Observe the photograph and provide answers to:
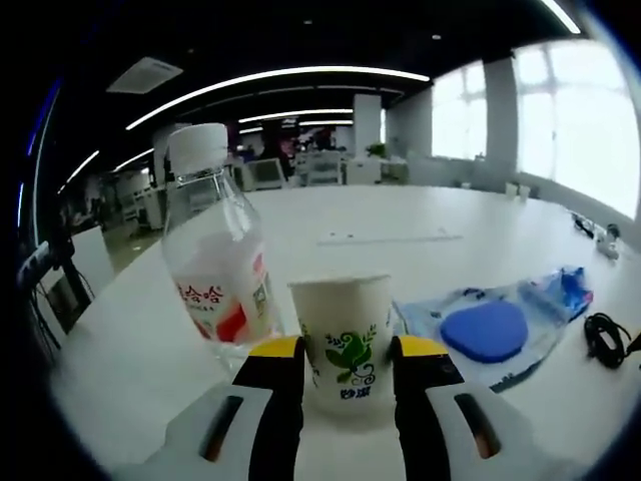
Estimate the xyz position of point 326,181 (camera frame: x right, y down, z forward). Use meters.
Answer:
(-0.217, -0.915, 2.887)

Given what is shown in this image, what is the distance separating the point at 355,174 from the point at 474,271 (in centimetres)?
279.9

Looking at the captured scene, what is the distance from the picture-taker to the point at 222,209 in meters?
0.09

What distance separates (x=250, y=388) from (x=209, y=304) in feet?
0.15

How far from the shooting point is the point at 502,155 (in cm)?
202.2

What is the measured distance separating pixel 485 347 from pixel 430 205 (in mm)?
541

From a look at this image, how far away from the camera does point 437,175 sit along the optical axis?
187.5 cm

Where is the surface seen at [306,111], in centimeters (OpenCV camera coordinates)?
(-91.6, -359.0, 477.4)

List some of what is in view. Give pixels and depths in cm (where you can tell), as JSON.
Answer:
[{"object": "white paper cup", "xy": [345, 337], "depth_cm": 9.5}, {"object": "clear bottle", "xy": [218, 256]}, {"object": "white table", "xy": [401, 215], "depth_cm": 51.3}]

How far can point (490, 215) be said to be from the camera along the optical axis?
54.1 centimetres

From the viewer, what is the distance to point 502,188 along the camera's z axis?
190.5 centimetres

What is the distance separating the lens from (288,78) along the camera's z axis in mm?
3448

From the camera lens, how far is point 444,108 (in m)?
3.04

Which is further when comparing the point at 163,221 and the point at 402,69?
the point at 402,69

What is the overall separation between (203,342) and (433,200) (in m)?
0.73

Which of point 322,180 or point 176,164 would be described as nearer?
point 176,164

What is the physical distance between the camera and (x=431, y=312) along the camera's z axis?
192mm

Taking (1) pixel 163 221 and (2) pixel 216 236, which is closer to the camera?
(2) pixel 216 236
